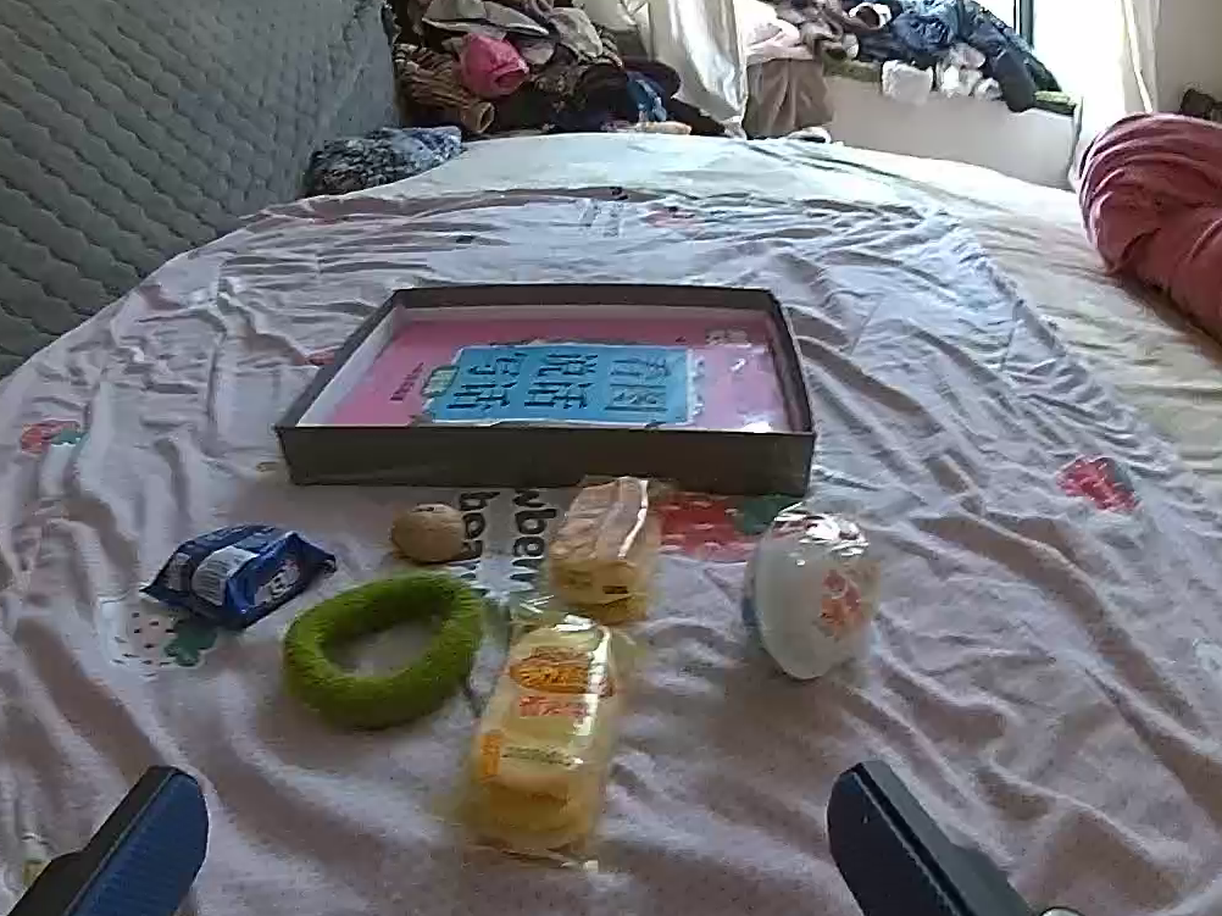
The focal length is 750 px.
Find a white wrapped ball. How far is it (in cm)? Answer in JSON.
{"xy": [811, 593], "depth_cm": 23.9}
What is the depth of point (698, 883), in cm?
20.0
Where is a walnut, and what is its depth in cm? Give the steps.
Location: (429, 534)
Edge pixels: (390, 535), (465, 535)
Size in pixels = 465 - 390 = 75 px
Actual size ≈ 3.6 cm
Distance from the camera = focal length · actual size / size in pixels = 750 · 3.6 / 75 = 36.0 cm
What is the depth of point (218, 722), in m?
0.268
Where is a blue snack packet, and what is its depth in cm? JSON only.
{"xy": [238, 575], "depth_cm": 31.5}
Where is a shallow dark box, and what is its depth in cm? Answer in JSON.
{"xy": [531, 459], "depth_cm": 39.2}
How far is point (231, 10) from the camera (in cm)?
98.8
